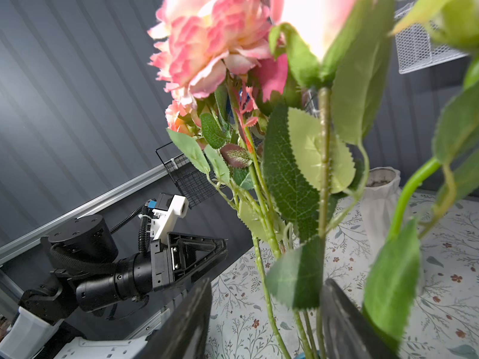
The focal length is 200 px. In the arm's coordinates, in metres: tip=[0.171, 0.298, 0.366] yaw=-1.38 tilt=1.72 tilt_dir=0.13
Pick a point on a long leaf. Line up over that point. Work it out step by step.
Long leaf: pixel (465, 121)
Spot straight below the gripper: (269, 299)
Gap right in the picture ≈ 0.089 m
Gap up in the picture ≈ -0.007 m (measured in the arm's xy plane; from this camera angle, the point appears above the landing spot)
Picture right, in the arm's axes = (cos(yaw), sin(yaw)) = (cos(-1.38), sin(-1.38)) = (0.190, -0.982)
Picture up, in the arm's axes = (-sin(yaw), cos(yaw)) = (0.982, 0.190)
Move = gap right * picture right + gap up * picture up = 0.089 * (0.190, -0.982) + (-0.007) * (0.982, 0.190) = (0.010, -0.089) m
Goal = tip + move = (0.171, 0.298) + (0.010, -0.089) = (0.181, 0.209) m
Distance to move = sqrt(0.010^2 + (-0.089)^2) = 0.090 m
Lined up before moving (within 0.02 m)? 0.090 >= 0.02, so no
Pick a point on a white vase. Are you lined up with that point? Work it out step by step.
White vase: pixel (382, 193)
Spot straight below the gripper: (269, 299)
Gap right in the picture ≈ 0.158 m
Gap up in the picture ≈ 0.222 m
Picture right, in the arm's axes = (cos(yaw), sin(yaw)) = (cos(-1.38), sin(-1.38)) = (0.190, -0.982)
Picture up, in the arm's axes = (-sin(yaw), cos(yaw)) = (0.982, 0.190)
Move = gap right * picture right + gap up * picture up = 0.158 * (0.190, -0.982) + 0.222 * (0.982, 0.190) = (0.248, -0.113) m
Goal = tip + move = (0.171, 0.298) + (0.248, -0.113) = (0.419, 0.185) m
Distance to move = sqrt(0.248^2 + (-0.113)^2) = 0.273 m
Lined up (within 0.02 m)? 0.273 >= 0.02, so no
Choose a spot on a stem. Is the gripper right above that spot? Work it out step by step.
Stem: pixel (256, 241)
Spot straight below the gripper: (269, 299)
Gap right in the picture ≈ -0.022 m
Gap up in the picture ≈ 0.095 m
Picture right, in the arm's axes = (cos(yaw), sin(yaw)) = (cos(-1.38), sin(-1.38)) = (0.190, -0.982)
Picture up, in the arm's axes = (-sin(yaw), cos(yaw)) = (0.982, 0.190)
Move = gap right * picture right + gap up * picture up = -0.022 * (0.190, -0.982) + 0.095 * (0.982, 0.190) = (0.089, 0.040) m
Goal = tip + move = (0.171, 0.298) + (0.089, 0.040) = (0.260, 0.338) m
Distance to move = sqrt(0.089^2 + 0.040^2) = 0.098 m
Lined up (within 0.02 m)? 0.098 >= 0.02, so no
